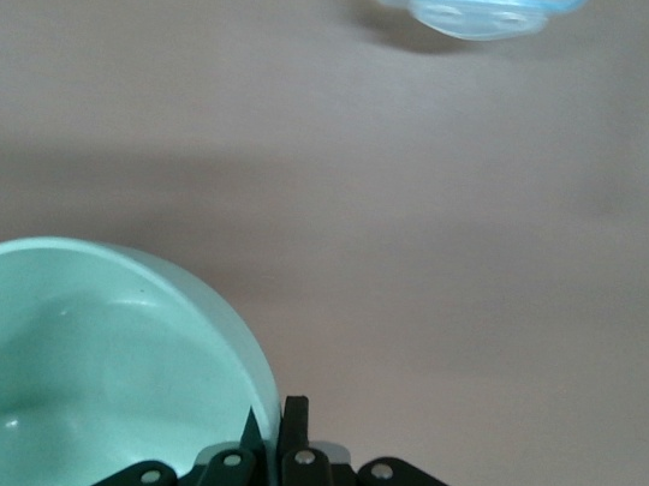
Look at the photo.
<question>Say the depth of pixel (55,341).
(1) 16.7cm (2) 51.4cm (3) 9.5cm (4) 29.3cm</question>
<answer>1</answer>
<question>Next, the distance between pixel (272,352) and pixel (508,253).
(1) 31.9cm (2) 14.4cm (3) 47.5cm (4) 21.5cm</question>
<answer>4</answer>
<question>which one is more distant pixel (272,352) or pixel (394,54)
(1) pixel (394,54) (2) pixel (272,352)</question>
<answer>2</answer>
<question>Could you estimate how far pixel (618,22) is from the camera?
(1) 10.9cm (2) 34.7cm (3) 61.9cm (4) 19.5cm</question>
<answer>2</answer>
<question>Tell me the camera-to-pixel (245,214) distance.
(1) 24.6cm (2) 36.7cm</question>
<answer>2</answer>
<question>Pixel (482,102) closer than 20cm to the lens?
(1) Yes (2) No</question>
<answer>2</answer>
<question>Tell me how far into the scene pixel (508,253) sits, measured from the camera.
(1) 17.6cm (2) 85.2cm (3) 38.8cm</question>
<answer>3</answer>
